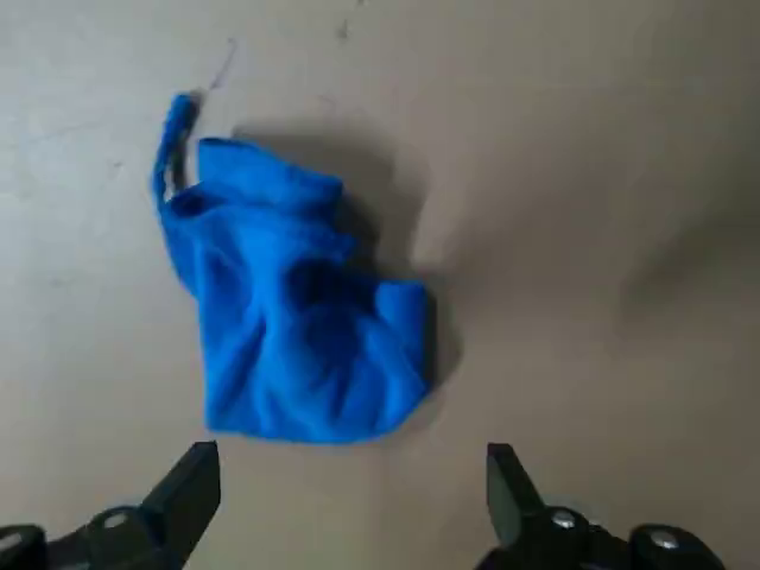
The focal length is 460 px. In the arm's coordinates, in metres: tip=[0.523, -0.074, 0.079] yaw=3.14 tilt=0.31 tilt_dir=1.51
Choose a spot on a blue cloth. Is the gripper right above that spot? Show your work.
Blue cloth: at (297, 321)
Where the gripper would land: (364, 362)
Gap right in the picture ~ -0.024 m
Gap up in the picture ~ 0.030 m
Picture right, in the arm's axes = (cos(yaw), sin(yaw)) = (cos(3.14), sin(3.14)) = (-1.000, 0.002)
Picture up, in the arm's axes = (-sin(yaw), cos(yaw)) = (-0.002, -1.000)
Move = gap right * picture right + gap up * picture up = -0.024 * (-1.000, 0.002) + 0.030 * (-0.002, -1.000) = (0.024, -0.030) m
New position = tip + move = (0.523, -0.074) + (0.024, -0.030) = (0.547, -0.104) m
Distance to move = sqrt(0.024**2 + (-0.030)**2) = 0.038 m
Lined up (within 0.02 m)? 0.038 >= 0.02, so no
